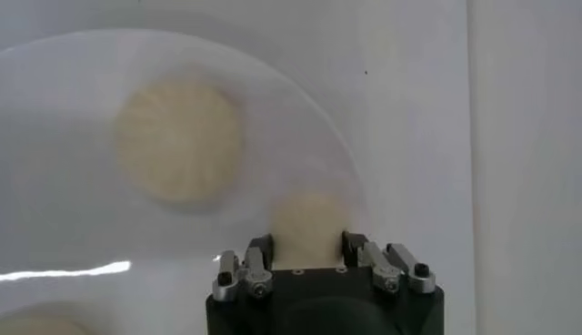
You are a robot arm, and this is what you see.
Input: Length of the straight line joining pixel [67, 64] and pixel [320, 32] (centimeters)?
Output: 19.9 cm
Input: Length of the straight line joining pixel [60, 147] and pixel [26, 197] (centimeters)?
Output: 3.4 cm
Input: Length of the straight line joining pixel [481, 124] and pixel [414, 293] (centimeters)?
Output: 29.3 cm
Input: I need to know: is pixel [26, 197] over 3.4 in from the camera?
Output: Yes
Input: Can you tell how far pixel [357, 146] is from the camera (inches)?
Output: 11.4 in
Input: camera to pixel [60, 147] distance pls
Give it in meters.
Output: 0.180 m
